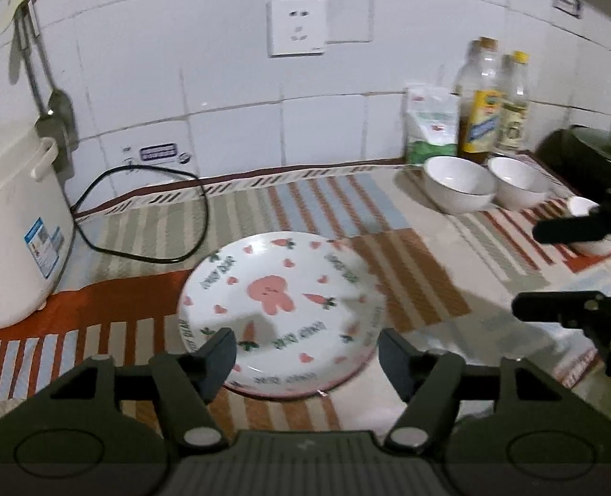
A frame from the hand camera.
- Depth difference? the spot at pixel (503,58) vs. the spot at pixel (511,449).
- 518 millimetres
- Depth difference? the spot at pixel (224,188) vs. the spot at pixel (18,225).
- 266 millimetres
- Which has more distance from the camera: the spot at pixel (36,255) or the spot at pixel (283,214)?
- the spot at pixel (283,214)
